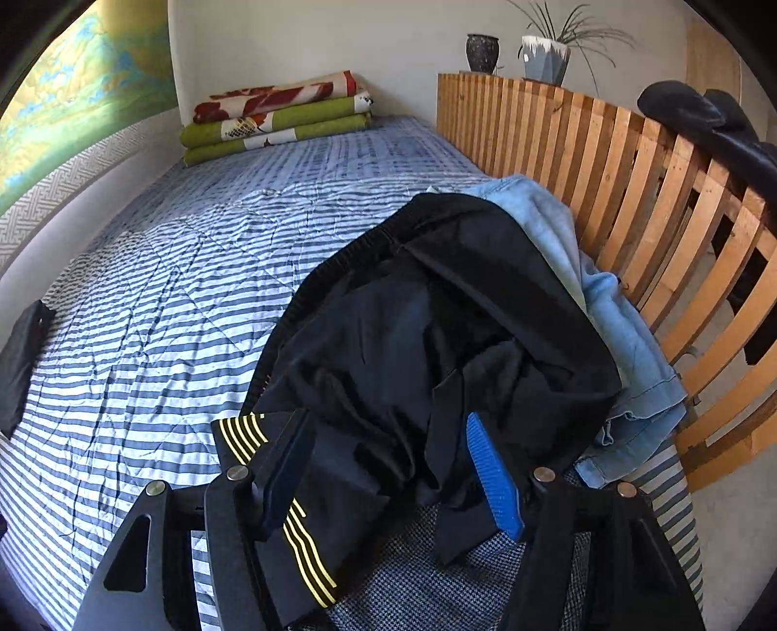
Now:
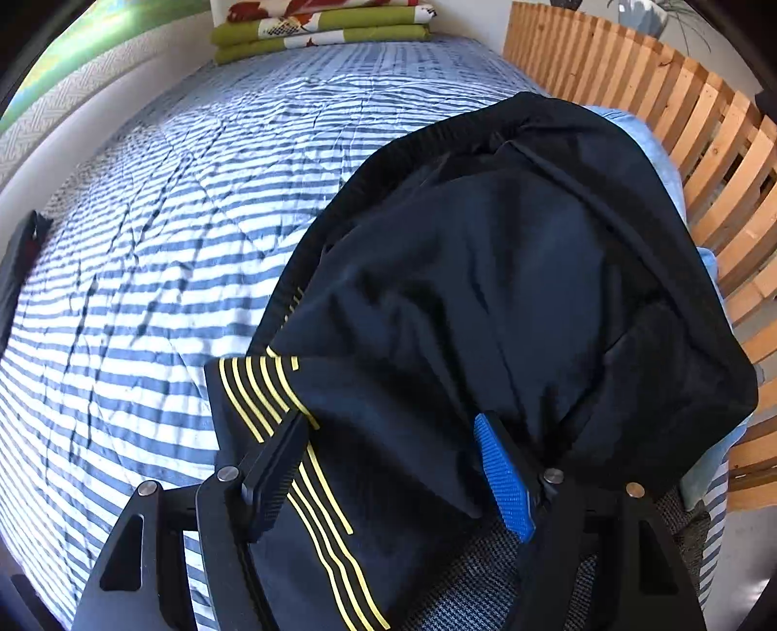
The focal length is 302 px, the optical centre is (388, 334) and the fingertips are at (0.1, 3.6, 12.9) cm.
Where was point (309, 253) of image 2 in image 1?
[272, 351]
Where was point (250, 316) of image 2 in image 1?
[238, 396]
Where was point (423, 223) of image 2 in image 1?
[337, 324]
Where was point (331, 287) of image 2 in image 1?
[285, 372]
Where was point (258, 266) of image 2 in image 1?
[240, 362]
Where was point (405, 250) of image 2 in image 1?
[327, 344]
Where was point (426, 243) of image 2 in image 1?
[340, 337]
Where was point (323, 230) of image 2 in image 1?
[280, 335]
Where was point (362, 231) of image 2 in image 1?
[303, 332]
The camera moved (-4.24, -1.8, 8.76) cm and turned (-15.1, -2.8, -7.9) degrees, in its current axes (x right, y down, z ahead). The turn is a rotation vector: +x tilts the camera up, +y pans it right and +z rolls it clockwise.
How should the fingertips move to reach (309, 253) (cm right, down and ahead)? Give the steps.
Same point in image 1: (272, 351)
Lens distortion: too large to triangulate
Depth ≈ 16.6 cm
Right of the camera ≈ -4.6 cm
Down from the camera ≈ -4.7 cm
From the fingertips = (right, down, depth) - fingertips = (-4.6, -4.7, 16.6) - (0.1, 3.6, 12.9) = (-4.7, -8.3, 3.7) cm
Would closing now pinch that exact spot? no
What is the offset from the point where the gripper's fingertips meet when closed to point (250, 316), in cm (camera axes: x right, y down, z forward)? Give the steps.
Same point in image 1: (238, 396)
Lens distortion: too large to triangulate
Depth ≈ 18.4 cm
Right of the camera ≈ -9.1 cm
Down from the camera ≈ -1.2 cm
From the fingertips = (right, down, depth) - fingertips = (-9.1, -1.2, 18.4) - (0.1, 3.6, 12.9) = (-9.2, -4.8, 5.5) cm
Would closing now pinch that exact spot? no
